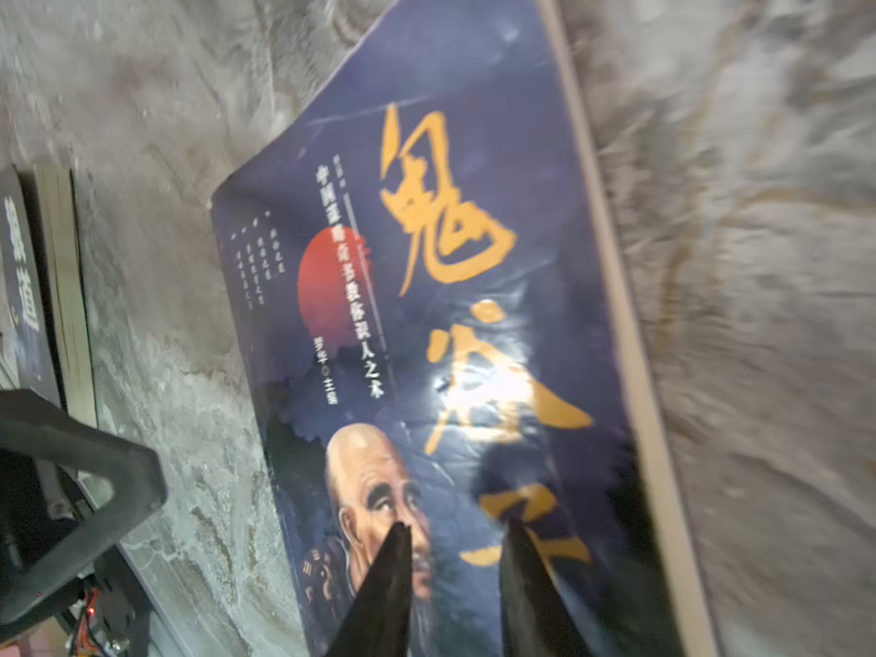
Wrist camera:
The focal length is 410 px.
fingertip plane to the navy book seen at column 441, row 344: 1in
